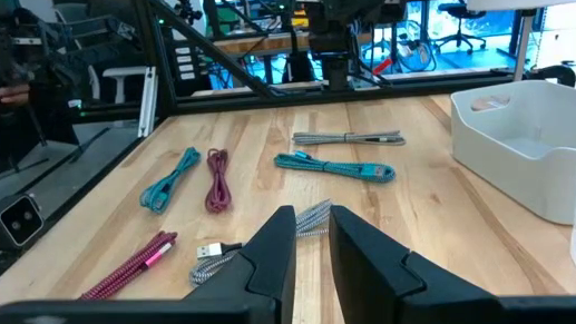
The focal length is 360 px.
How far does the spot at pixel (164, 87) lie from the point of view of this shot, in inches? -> Around 29.1 in
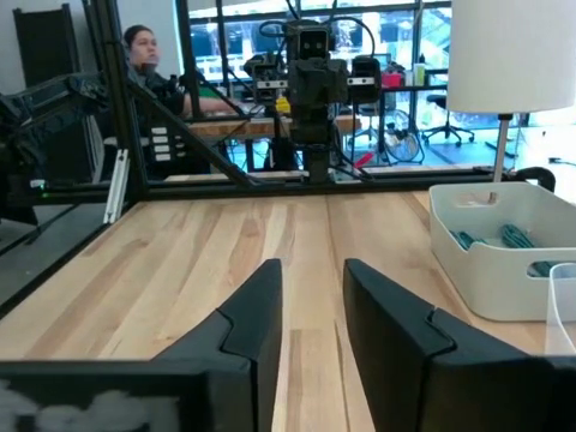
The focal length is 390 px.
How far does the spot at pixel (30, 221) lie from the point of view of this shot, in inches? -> Around 112.5 in
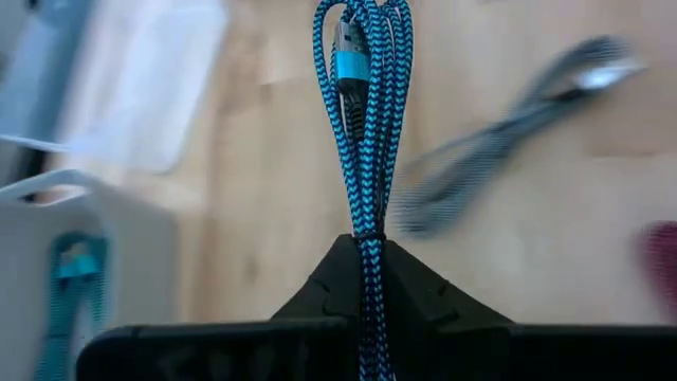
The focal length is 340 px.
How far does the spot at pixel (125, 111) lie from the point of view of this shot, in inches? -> Around 13.7 in
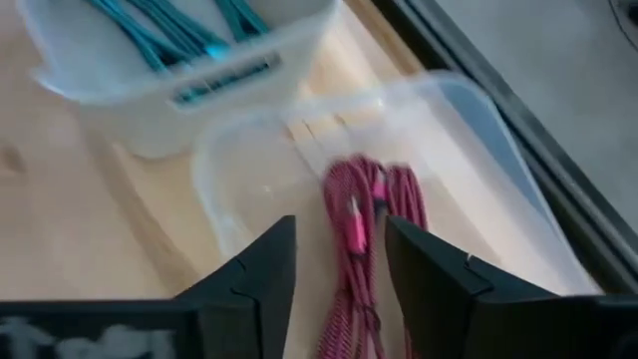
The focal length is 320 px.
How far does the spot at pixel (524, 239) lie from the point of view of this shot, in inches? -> Around 8.9 in
